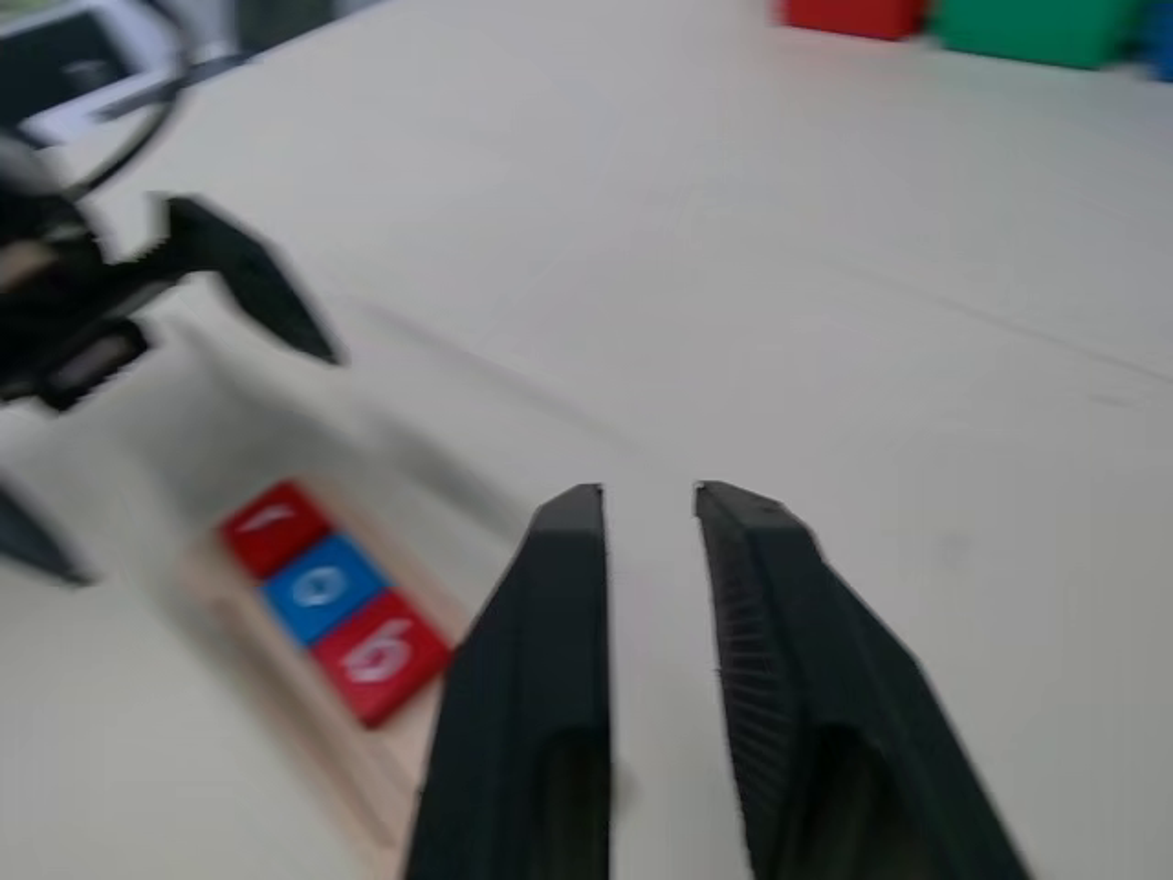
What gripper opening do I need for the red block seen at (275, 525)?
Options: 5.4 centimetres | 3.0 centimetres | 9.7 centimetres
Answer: 3.0 centimetres
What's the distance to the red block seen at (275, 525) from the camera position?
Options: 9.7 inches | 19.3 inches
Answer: 9.7 inches
